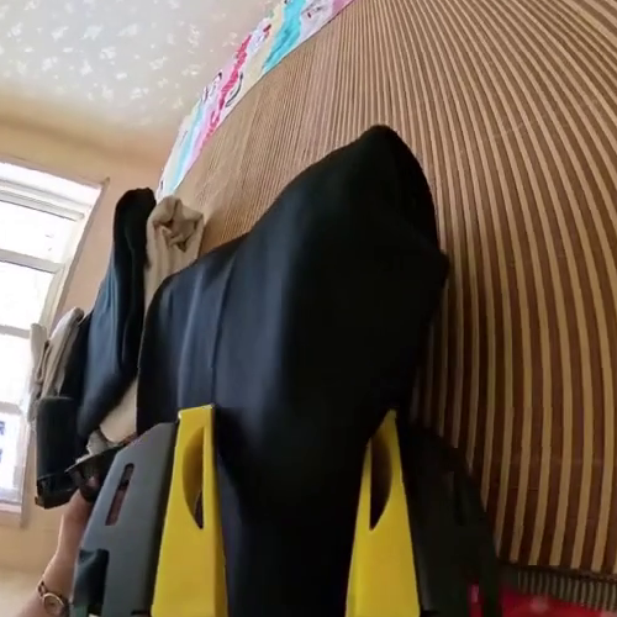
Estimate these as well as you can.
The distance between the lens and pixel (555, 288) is 12 cm.
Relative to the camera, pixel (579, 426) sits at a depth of 9 cm.
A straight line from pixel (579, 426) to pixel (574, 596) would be 6 cm long.
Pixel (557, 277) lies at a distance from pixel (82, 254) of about 186 cm.
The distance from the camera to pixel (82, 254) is 153 cm.
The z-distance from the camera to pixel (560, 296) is 11 cm.
